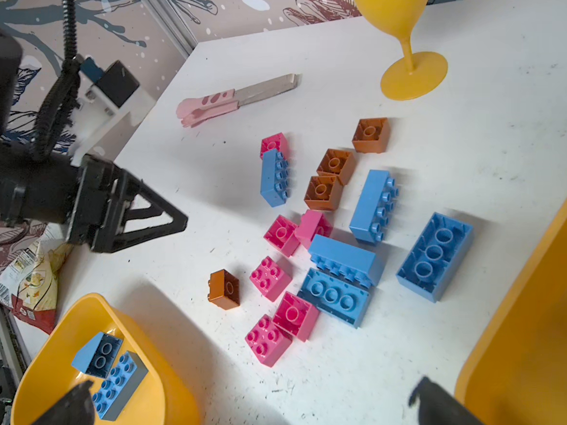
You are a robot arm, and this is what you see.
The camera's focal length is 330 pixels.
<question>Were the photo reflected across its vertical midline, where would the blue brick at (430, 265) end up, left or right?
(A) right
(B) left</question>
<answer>B</answer>
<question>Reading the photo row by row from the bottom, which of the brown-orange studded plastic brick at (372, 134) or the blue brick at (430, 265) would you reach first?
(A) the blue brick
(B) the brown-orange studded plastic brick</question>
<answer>A</answer>
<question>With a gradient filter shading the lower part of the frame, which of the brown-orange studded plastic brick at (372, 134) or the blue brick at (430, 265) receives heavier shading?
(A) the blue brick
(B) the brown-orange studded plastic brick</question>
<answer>A</answer>
